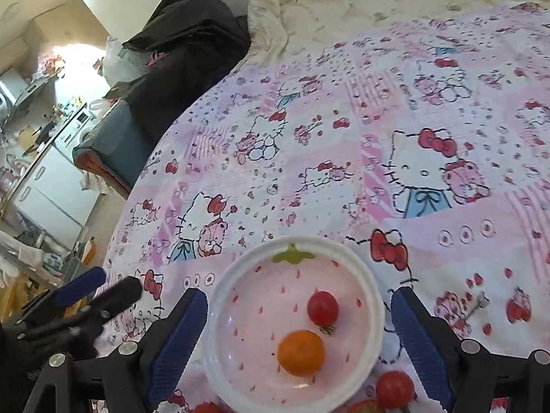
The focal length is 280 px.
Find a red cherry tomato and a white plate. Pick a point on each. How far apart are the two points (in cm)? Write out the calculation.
Red cherry tomato: pixel (323, 307), depth ≈ 24.9 cm
White plate: pixel (219, 314), depth ≈ 29.8 cm
Difference across the image ≈ 11.8 cm
Depth difference = 29.8 − 24.9 = 4.9 cm
Straight-line distance = √(difference across the image² + depth difference²) = √(11.8² + 4.9²) = 12.8 cm
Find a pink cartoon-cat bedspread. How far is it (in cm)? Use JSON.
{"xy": [467, 169], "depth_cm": 26.4}
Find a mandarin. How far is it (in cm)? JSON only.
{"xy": [301, 352], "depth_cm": 22.3}
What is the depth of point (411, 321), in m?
0.091
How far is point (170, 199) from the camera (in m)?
0.448
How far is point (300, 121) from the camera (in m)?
0.461
